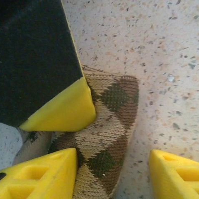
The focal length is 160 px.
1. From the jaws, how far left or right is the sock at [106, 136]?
The left/right displacement of the sock at [106, 136] relative to the tool tip is 0.4 cm to the left.
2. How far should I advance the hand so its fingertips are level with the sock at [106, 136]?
Measured along the approach axis, the fingertips are short of the sock at [106, 136] by 0.7 cm.
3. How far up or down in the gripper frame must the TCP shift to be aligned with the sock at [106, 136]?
In the tool frame, the up-or-down offset from the tool line to the sock at [106, 136] is 1.0 cm up.
